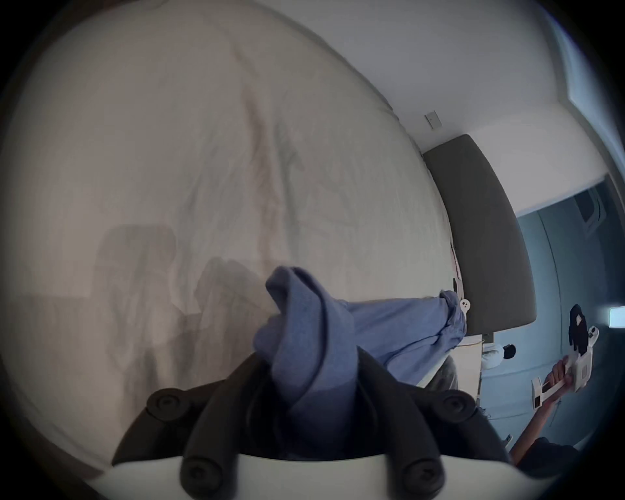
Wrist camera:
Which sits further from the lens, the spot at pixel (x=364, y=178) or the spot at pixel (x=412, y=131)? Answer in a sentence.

Looking at the spot at pixel (x=412, y=131) and the spot at pixel (x=364, y=178), the one further back is the spot at pixel (x=412, y=131).

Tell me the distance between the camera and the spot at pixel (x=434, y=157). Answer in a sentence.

The range from the camera to the spot at pixel (x=434, y=157) is 121.5 centimeters.

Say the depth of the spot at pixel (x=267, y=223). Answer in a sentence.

The camera is separated from the spot at pixel (x=267, y=223) by 13.6 centimeters.

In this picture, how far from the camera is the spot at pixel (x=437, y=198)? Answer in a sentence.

Relative to the camera, the spot at pixel (x=437, y=198) sits at a depth of 93.3 centimeters.

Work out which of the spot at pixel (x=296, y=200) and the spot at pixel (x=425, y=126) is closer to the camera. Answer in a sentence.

In this photo, of the spot at pixel (x=296, y=200) and the spot at pixel (x=425, y=126), the one closer to the camera is the spot at pixel (x=296, y=200).

